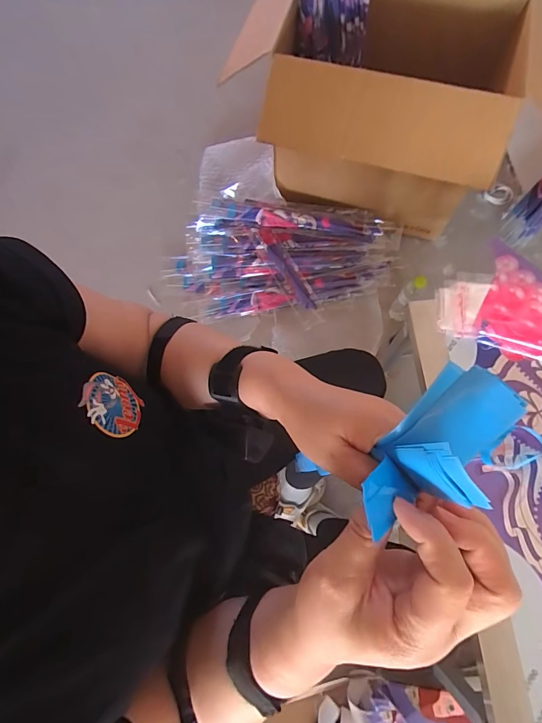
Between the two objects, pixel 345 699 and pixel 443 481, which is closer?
pixel 443 481

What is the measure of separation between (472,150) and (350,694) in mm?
1310

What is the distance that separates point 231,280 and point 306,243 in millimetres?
277

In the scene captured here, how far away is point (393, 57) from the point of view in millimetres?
1232

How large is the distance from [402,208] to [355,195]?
0.156 metres

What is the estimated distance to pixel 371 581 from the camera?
203 millimetres

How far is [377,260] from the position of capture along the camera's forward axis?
4.041 feet

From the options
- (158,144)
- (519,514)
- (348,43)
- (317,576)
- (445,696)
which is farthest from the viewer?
(158,144)

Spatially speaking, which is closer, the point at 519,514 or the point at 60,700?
the point at 60,700

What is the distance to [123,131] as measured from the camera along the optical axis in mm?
1575

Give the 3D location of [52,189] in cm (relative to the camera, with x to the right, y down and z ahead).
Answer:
(-96.7, -75.8, 165.2)

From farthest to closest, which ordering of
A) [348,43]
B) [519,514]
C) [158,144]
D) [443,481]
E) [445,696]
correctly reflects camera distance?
[158,144], [348,43], [445,696], [519,514], [443,481]

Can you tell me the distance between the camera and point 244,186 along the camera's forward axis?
1326 millimetres

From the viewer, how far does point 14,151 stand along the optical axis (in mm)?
1604

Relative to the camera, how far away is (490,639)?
62.0 centimetres

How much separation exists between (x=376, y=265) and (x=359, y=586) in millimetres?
1163

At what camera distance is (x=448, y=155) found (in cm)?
87.7

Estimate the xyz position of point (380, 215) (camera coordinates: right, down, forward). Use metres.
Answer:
(0.360, -0.480, 1.228)

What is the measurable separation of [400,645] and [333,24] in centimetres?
133.0

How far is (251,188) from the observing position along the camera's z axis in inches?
51.48

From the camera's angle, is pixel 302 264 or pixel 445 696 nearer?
pixel 445 696

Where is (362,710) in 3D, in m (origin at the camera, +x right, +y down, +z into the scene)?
(0.210, 0.799, 0.856)

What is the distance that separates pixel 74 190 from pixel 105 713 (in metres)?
1.909
